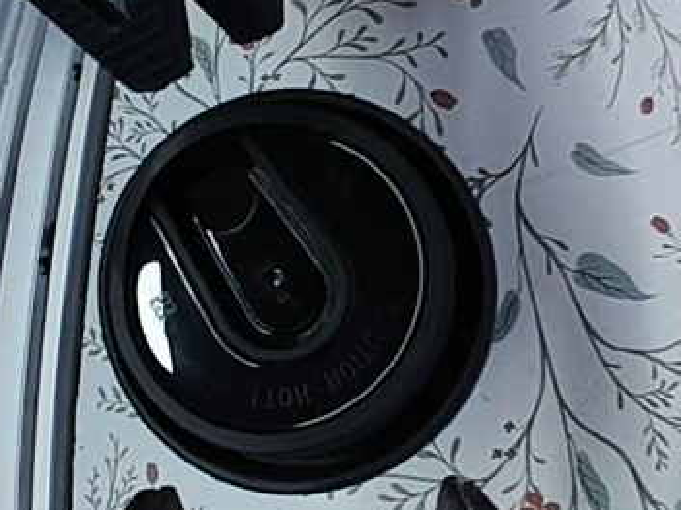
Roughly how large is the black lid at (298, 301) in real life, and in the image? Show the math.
Physical size: about 8.6 cm
Edge pixels: (298, 92), (298, 491)
Apparent size = 491 - 92 = 399 px
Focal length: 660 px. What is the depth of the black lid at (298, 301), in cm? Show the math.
Distance = focal length * physical size / apparent size = 660 * 8.6 / 399 = 14.2 cm
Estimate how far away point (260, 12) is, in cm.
17.7
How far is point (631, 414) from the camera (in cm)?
20.4
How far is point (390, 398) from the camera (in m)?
0.117
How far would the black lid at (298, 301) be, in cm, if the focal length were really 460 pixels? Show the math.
Distance = focal length * physical size / apparent size = 460 * 8.6 / 399 = 9.9 cm
